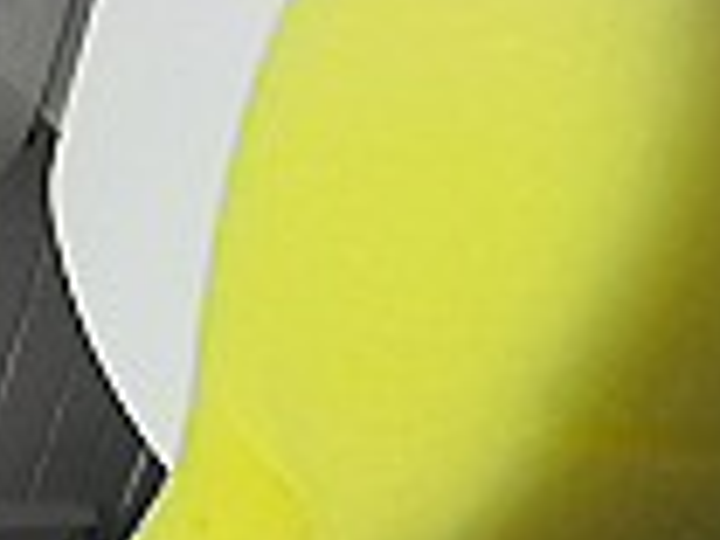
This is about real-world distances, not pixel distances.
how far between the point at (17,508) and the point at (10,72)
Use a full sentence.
From the point at (17,508) to the point at (10,72) it is 66.5cm.
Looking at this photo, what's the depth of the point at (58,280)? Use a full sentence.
From the lens, the point at (58,280) is about 72.5cm away.
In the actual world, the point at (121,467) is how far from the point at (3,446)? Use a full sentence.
The distance separating the point at (121,467) and the point at (3,446) is roughly 19.1cm.
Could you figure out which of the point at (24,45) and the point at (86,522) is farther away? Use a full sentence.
Given the point at (24,45) and the point at (86,522), the farther one from the lens is the point at (86,522).
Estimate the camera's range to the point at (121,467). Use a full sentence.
The point at (121,467) appears at a camera distance of 92.2cm.
